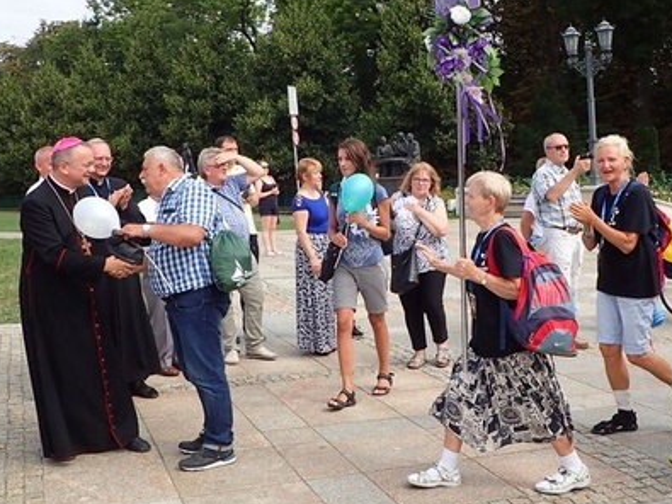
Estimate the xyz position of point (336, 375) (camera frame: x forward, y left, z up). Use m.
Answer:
(7.78, 0.00, -1.06)

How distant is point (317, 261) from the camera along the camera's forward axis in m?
8.08

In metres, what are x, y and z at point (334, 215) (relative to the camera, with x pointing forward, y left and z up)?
(7.24, 0.01, 0.29)

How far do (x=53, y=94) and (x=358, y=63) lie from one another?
18.4m

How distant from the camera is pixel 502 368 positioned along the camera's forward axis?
180 inches

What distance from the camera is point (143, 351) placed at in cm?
700

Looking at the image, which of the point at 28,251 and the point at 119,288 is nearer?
the point at 28,251

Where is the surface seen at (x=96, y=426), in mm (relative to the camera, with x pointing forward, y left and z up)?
(5737, 1509, -1097)

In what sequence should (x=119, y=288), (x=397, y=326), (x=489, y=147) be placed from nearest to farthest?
(x=119, y=288)
(x=397, y=326)
(x=489, y=147)

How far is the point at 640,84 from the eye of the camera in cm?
3848

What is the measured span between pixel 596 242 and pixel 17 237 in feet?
79.8

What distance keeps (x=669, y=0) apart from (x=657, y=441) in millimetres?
34366

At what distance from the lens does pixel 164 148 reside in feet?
19.6

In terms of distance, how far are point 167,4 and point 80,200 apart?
44.4 metres

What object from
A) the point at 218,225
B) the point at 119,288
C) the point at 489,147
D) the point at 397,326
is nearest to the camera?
the point at 218,225

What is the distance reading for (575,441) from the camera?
5.58m

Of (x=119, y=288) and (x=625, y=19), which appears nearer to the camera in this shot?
(x=119, y=288)

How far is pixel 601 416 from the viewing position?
6.20m

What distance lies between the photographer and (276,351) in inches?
355

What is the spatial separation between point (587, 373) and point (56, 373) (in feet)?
13.9

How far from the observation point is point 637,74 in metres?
39.2

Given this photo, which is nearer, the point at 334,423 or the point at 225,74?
the point at 334,423

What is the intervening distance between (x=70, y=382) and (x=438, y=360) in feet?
11.3
